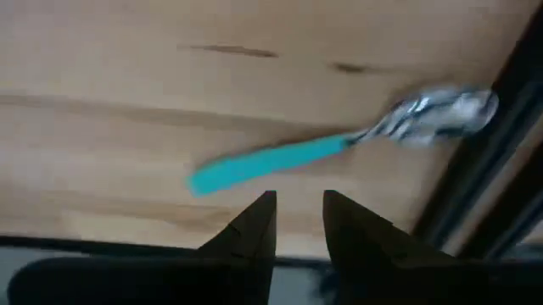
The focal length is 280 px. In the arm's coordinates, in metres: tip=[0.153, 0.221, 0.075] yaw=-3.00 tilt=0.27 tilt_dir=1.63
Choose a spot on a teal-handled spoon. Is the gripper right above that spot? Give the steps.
Teal-handled spoon: at (339, 145)
Going straight down, the gripper lands at: (292, 106)
Gap right in the picture: about 0.033 m
Gap up in the picture: about -0.026 m
Picture right, in the arm's axes = (cos(yaw), sin(yaw)) = (cos(-3.00), sin(-3.00)) = (-0.990, -0.141)
Picture up, in the arm's axes = (-sin(yaw), cos(yaw)) = (0.141, -0.990)
Move = gap right * picture right + gap up * picture up = 0.033 * (-0.990, -0.141) + (-0.026) * (0.141, -0.990) = (-0.036, 0.021) m
Target = tip + move = (0.153, 0.221) + (-0.036, 0.021) = (0.117, 0.242) m
Length of the move = sqrt((-0.036)^2 + 0.021^2) = 0.042 m
Lined up (within 0.02 m)? 0.042 >= 0.02, so no
